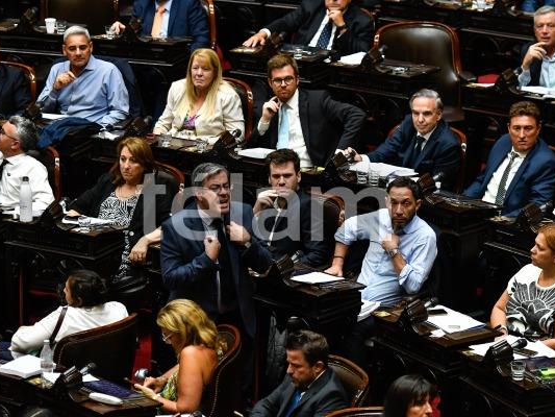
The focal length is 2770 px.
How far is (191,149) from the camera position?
14.5m

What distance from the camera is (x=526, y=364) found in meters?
10.3

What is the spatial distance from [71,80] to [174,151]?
4.78ft

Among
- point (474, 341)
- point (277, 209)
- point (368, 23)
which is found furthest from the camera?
point (368, 23)

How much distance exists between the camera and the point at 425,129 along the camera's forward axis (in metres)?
13.8

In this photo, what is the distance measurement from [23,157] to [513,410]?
482 centimetres

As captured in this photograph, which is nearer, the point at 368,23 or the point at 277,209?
the point at 277,209

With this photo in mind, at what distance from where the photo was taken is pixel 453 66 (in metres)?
16.0

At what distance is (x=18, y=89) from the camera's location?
16.1 m

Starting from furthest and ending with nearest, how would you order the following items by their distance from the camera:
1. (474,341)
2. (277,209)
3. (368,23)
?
(368,23) → (277,209) → (474,341)

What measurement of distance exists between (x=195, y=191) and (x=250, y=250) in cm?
37

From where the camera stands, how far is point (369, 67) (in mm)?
15198

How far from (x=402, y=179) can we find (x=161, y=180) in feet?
6.28

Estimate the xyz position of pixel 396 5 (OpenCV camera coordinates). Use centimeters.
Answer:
(73, -125, 1707)

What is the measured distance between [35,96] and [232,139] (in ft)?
7.38

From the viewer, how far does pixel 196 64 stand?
14951 millimetres

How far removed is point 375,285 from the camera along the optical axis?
12354 millimetres

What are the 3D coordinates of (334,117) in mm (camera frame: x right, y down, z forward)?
(302, -480, 14619)

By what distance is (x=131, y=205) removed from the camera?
13505 millimetres

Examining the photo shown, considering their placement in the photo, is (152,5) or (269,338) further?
(152,5)

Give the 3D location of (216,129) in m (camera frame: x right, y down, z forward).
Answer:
(-0.34, -0.43, 15.20)

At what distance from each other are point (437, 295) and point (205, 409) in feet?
6.71
